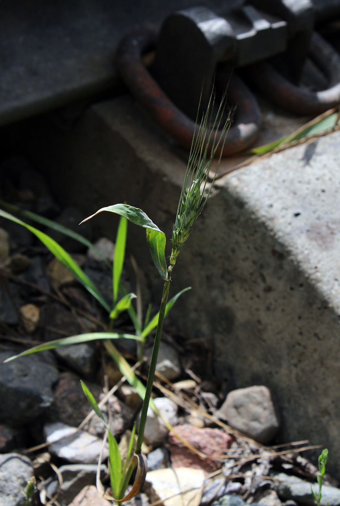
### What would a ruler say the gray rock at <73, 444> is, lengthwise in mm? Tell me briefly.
About 49 millimeters, I think.

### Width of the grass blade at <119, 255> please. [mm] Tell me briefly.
7 millimeters

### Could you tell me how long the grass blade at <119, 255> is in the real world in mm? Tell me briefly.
Roughly 67 millimeters at its longest.

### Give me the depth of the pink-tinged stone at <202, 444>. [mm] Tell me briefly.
It's 466 millimeters away.

